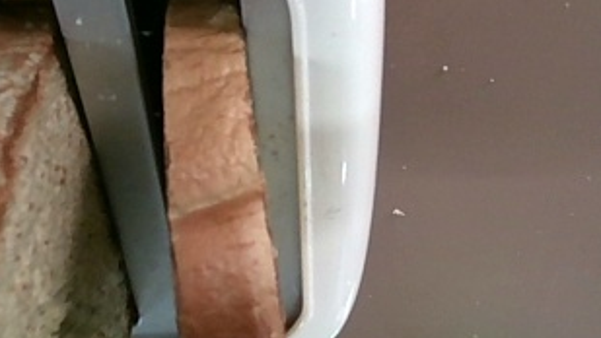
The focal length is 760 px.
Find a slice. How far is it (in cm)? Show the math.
Pixel: (232, 333)
Opposite edges: (167, 194), (264, 182)
Size in pixels = √((264 - 167)² + (194 - 182)²) = 98 px
Real size ≈ 1.7 cm
Depth = focal length × real size / size in pixels = 760 × 1.7 / 98 = 13.2 cm
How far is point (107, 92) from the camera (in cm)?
18.1
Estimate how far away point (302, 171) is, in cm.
18.8
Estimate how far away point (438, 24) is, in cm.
35.2
